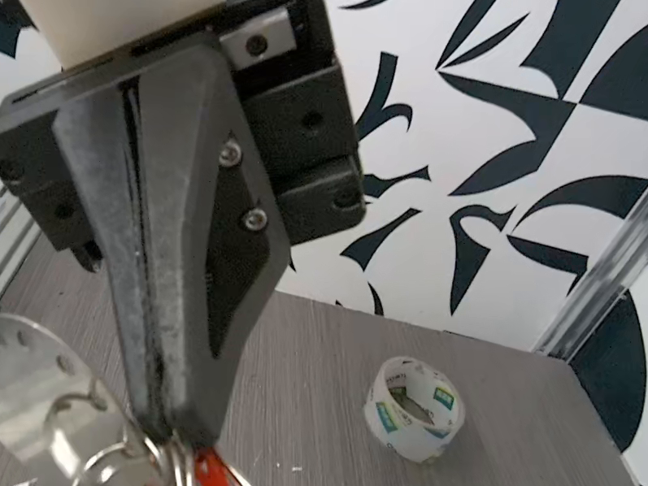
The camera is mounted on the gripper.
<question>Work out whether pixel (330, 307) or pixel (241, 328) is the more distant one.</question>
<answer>pixel (330, 307)</answer>
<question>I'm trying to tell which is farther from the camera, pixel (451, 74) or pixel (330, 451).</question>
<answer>pixel (451, 74)</answer>
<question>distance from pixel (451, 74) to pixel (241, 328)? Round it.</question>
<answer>0.60 meters</answer>
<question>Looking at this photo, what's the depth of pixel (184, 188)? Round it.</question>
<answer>0.11 meters</answer>
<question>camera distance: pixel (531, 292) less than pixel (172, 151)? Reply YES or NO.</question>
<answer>NO</answer>
